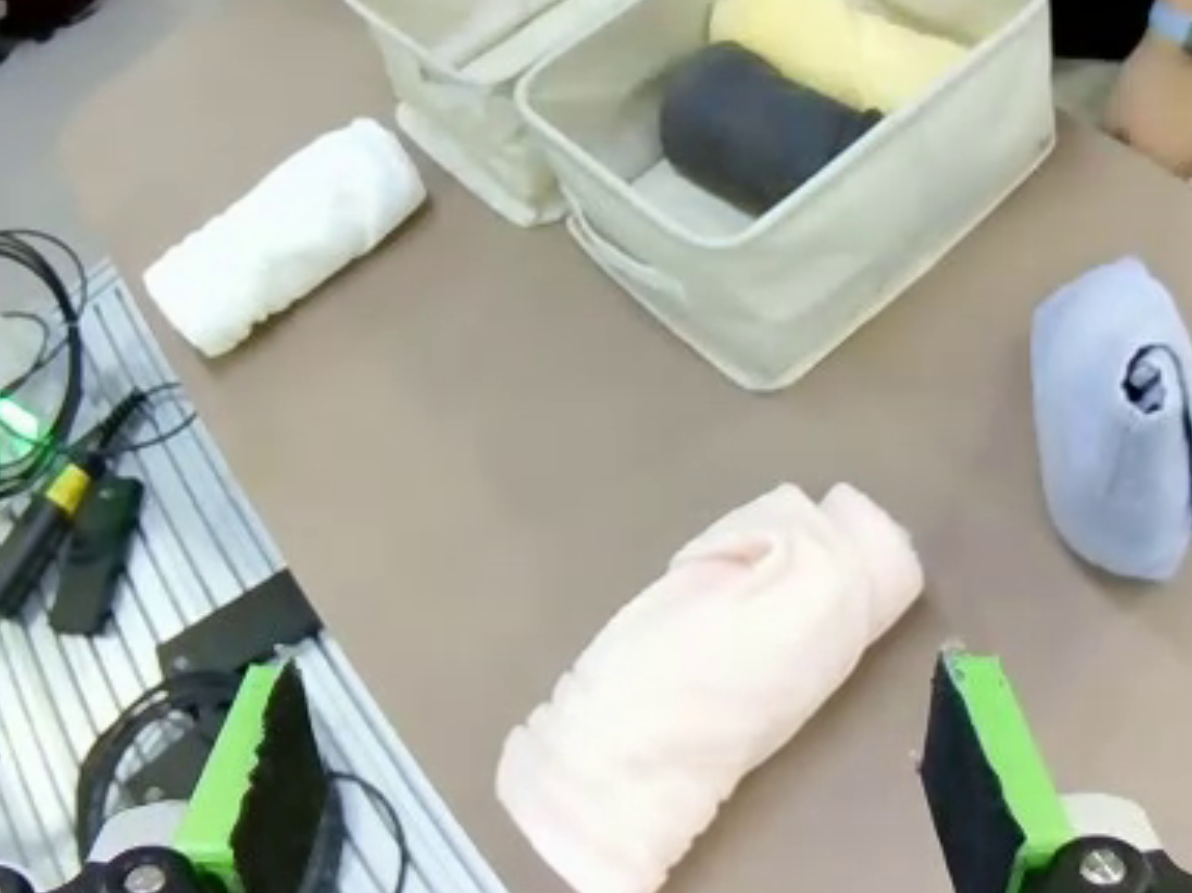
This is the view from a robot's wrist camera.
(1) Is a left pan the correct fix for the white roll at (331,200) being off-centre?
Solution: Yes.
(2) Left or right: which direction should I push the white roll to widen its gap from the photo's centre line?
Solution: Left.
